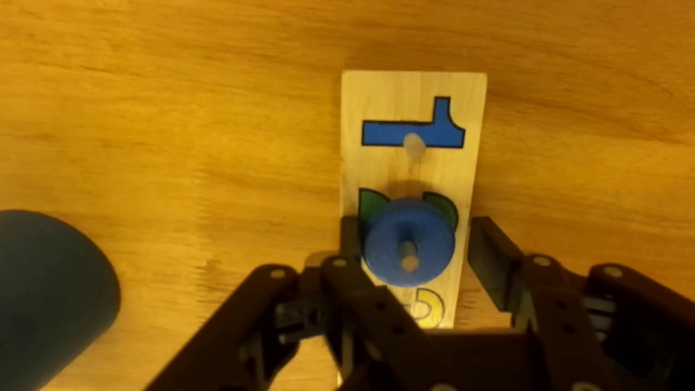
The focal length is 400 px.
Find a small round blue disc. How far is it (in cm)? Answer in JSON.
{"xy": [409, 223], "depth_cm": 15.3}
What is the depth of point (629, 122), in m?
0.16
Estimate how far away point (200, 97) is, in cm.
16.4
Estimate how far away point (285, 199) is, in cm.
17.8
